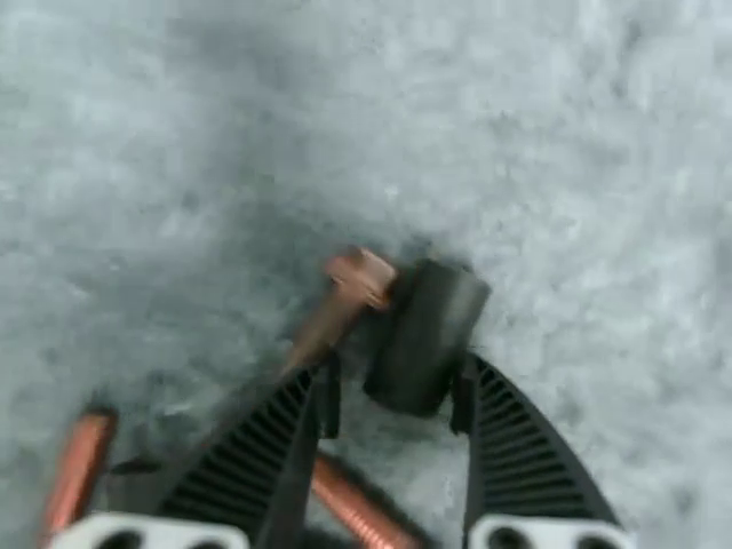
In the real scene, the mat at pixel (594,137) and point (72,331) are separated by 15 centimeters, point to point.
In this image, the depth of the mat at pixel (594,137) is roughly 13 centimeters.
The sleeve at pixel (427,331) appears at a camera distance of 11 centimeters.
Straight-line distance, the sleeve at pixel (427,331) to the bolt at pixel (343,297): 2 centimeters.
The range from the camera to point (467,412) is 11 centimeters.
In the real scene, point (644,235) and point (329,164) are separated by 8 centimeters, point to point.
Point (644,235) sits 13 centimeters from the camera.
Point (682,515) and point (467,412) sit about 6 centimeters from each other.
